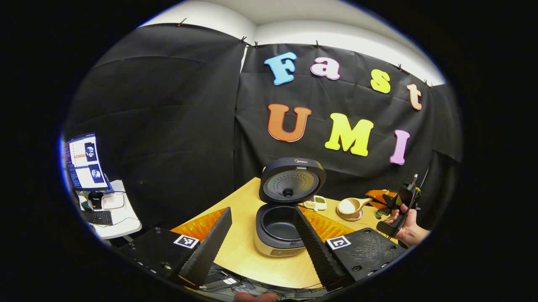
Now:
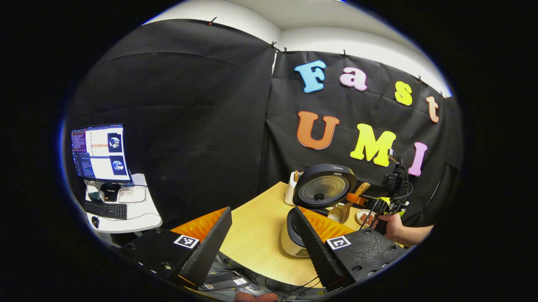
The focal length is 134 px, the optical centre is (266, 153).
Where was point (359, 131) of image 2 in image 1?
[333, 120]
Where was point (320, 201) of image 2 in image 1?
[289, 197]
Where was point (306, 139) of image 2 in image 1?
[278, 132]
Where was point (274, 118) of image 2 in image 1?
[244, 112]
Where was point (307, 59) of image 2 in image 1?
[277, 52]
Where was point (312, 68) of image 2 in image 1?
[283, 60]
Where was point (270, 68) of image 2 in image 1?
[239, 64]
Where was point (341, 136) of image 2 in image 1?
[315, 127]
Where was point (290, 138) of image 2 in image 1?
[261, 132]
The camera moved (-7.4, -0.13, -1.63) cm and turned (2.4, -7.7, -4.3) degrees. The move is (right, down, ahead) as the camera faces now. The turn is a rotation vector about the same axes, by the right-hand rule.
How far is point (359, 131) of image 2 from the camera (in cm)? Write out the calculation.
Same point in image 1: (333, 120)
Lens distortion: too large to triangulate
Depth ≈ 76.7 cm
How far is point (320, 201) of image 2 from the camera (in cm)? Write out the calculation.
Same point in image 1: (289, 197)
Lens distortion: too large to triangulate
Depth ≈ 48.0 cm
